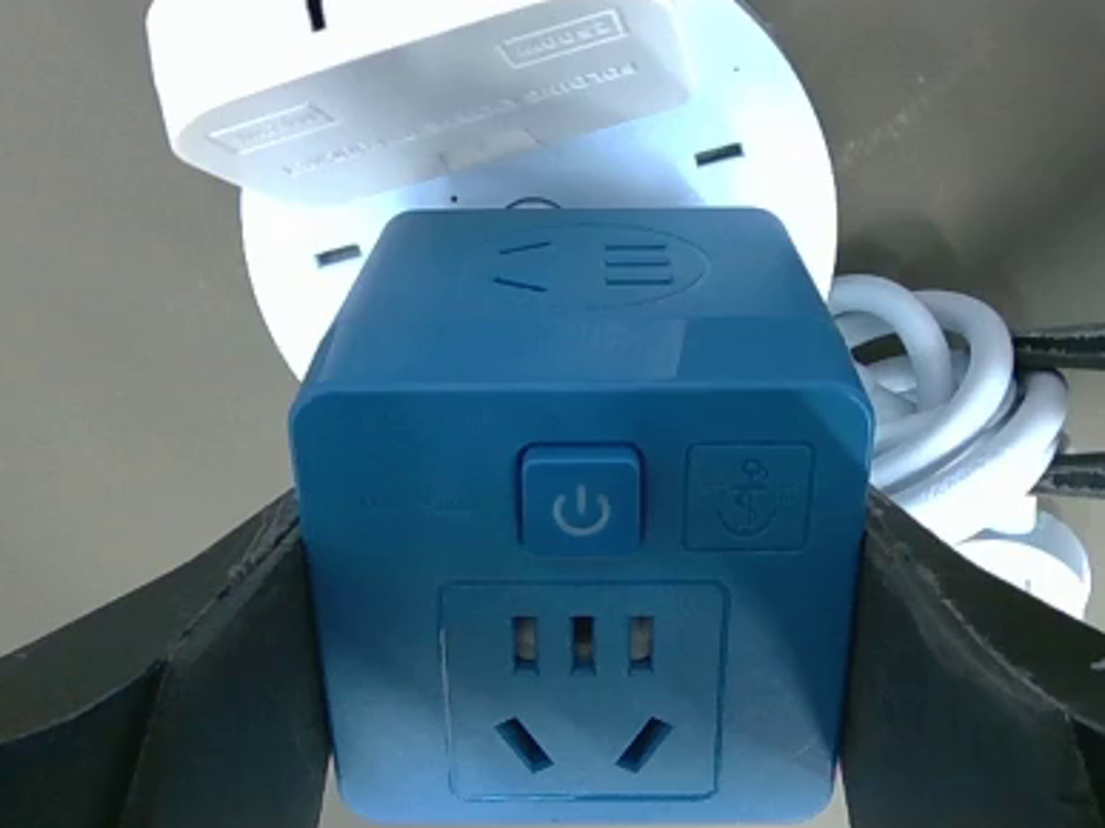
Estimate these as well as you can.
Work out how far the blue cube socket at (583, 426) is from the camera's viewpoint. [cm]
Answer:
Roughly 11.0 cm.
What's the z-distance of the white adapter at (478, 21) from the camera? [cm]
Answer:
12.5 cm.
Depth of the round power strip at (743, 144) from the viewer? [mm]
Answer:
The round power strip at (743, 144) sits about 180 mm away.
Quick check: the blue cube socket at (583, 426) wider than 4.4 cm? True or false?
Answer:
True.
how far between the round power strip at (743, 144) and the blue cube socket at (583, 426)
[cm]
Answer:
It comes to 8.5 cm.
